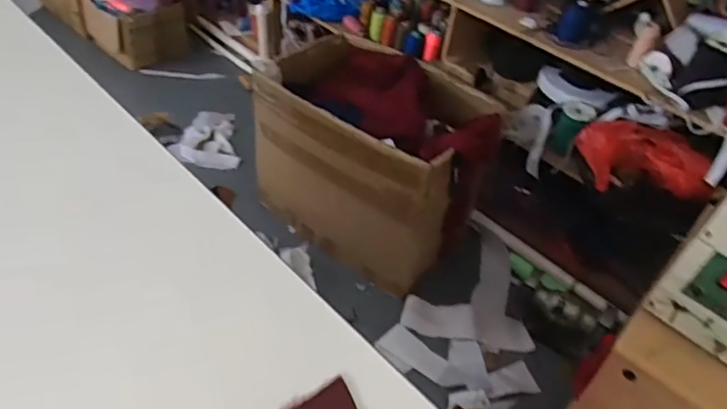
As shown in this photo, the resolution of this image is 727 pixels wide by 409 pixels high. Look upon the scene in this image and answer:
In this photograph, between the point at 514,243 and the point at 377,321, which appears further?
the point at 514,243

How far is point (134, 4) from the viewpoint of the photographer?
7.293ft

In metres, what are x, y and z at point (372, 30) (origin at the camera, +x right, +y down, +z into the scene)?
(0.033, -0.619, 1.925)

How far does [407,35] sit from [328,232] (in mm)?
730

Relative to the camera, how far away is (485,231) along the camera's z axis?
1770 mm

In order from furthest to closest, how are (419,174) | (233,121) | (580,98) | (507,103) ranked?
(233,121) > (507,103) > (580,98) > (419,174)

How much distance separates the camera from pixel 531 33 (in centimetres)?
143.6

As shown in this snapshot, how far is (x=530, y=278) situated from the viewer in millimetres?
1608

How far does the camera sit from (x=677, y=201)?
1.354 metres

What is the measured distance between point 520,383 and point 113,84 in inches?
73.90

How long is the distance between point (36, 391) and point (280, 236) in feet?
4.264

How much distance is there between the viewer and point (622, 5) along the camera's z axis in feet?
4.674

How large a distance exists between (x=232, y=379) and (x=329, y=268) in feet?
3.837

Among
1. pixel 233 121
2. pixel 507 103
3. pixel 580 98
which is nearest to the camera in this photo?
pixel 580 98

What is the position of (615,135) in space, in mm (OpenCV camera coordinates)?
(663, -180, 1426)

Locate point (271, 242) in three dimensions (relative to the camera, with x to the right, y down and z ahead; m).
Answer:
(-0.296, 0.123, 1.757)

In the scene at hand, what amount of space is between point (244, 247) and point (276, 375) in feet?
0.542

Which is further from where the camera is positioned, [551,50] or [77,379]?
[551,50]

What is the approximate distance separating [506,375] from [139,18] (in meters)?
1.973

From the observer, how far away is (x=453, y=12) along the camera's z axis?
1547 millimetres

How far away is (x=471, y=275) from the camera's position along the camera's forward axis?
67.37 inches

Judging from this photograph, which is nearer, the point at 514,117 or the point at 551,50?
the point at 551,50

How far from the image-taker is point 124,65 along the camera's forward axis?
2385mm
